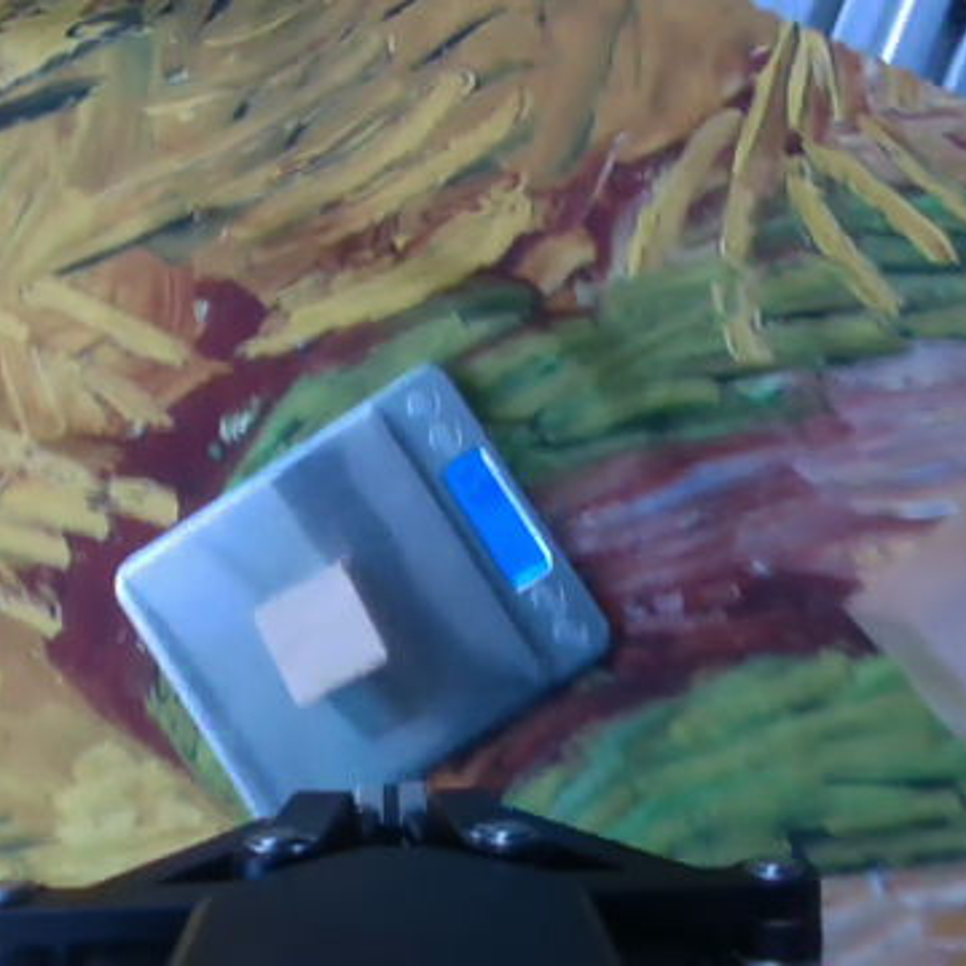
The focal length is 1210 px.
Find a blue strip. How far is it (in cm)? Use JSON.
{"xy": [497, 524], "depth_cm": 38.1}
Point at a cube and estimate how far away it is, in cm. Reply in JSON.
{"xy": [326, 645], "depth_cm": 34.7}
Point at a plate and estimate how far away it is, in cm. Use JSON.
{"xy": [406, 524], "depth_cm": 37.9}
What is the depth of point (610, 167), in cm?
39.4
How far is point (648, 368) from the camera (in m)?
0.390
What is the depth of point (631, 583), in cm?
38.6
